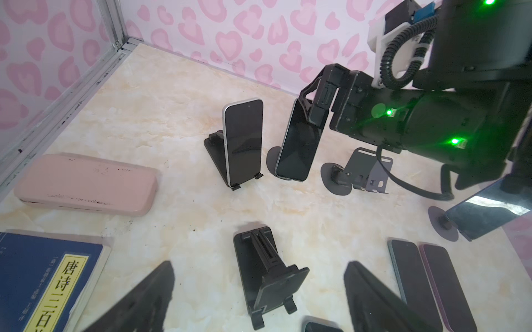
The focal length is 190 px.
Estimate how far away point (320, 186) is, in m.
0.430
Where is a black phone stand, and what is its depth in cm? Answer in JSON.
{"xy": [270, 281], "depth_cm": 21.8}
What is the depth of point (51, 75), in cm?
37.9
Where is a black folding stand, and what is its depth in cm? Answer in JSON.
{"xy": [363, 174], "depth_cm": 39.4}
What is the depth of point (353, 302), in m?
0.088
